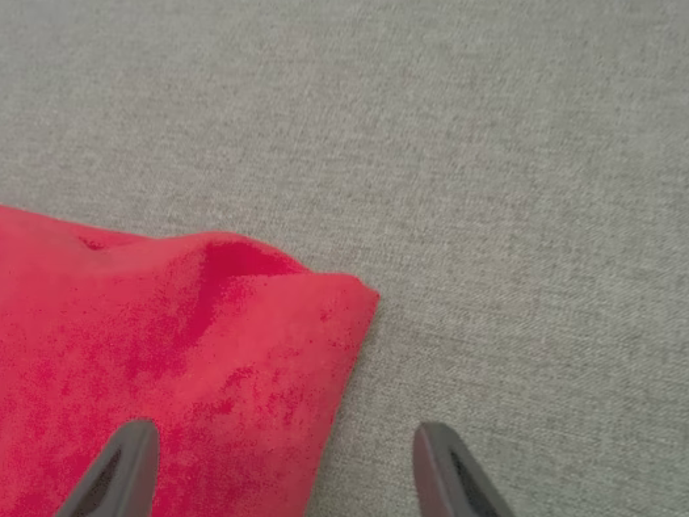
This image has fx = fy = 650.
farther item, the surface at (66, 294) vs the surface at (407, 91): The surface at (407, 91)
spatial distance the surface at (407, 91) to the surface at (659, 351): 118 mm
depth of the surface at (362, 156): 220 mm
